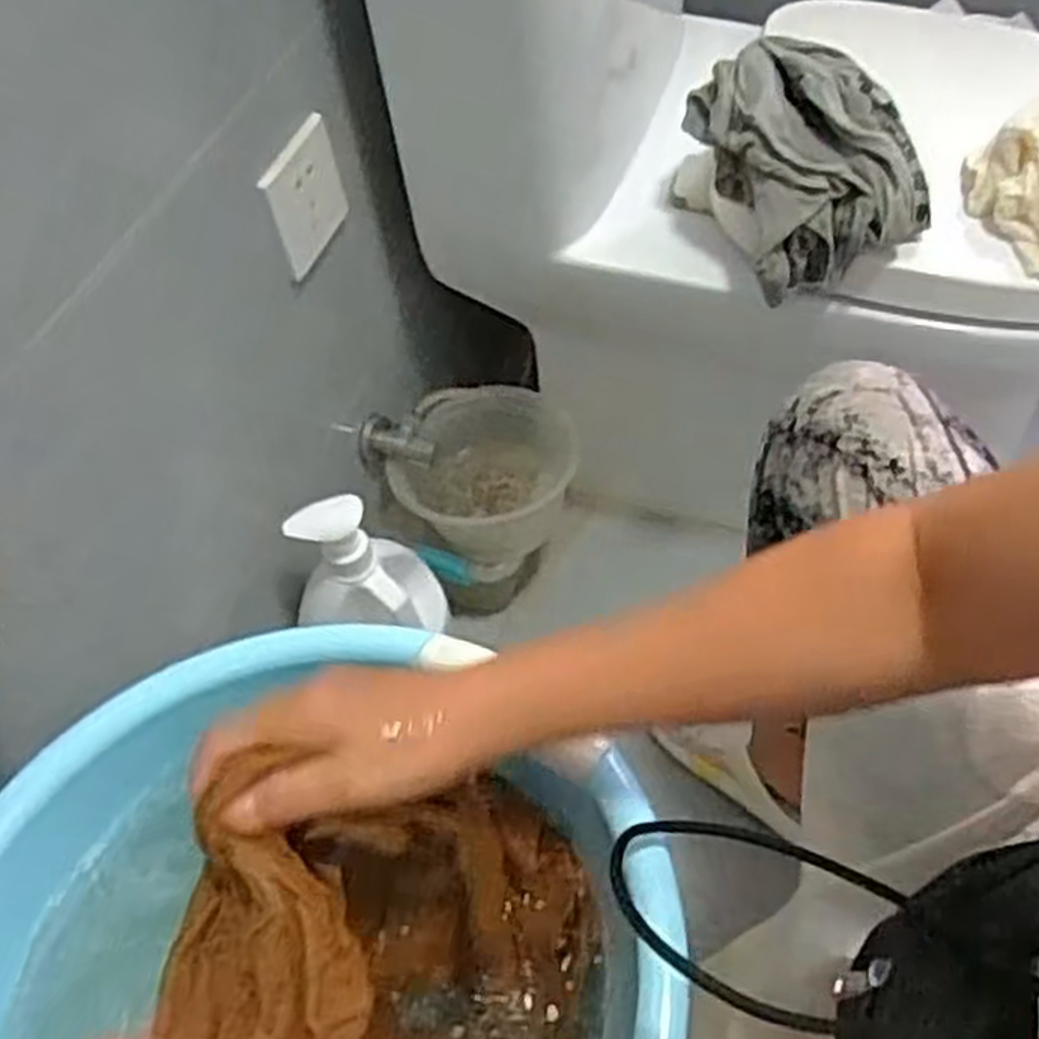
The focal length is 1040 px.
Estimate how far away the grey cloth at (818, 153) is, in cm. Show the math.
Edges: (713, 65), (890, 258)
Real size ~ 20.0 cm
Size in pixels = sqrt((890 - 713)**2 + (258 - 65)**2) = 262 px
Distance from the camera = focal length * real size / size in pixels = 1040 * 20.0 / 262 = 79.4 cm
